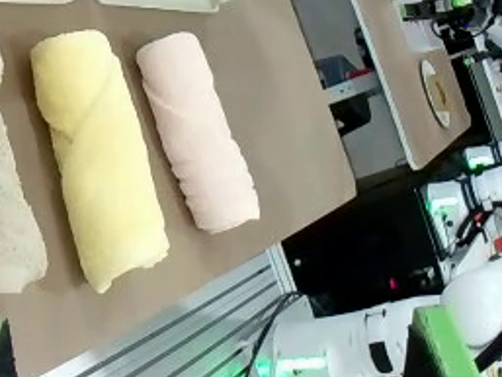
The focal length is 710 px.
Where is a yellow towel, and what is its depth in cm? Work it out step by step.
Location: (79, 81)
Endpoints: (67, 33), (130, 269)
Size in pixels = √((130 - 67)² + (269 - 33)²) = 244 px
Real size ≈ 20.5 cm
Distance = focal length · real size / size in pixels = 710 · 20.5 / 244 = 59.7 cm
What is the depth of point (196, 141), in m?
0.743
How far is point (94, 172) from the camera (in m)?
0.576
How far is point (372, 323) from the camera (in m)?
1.010
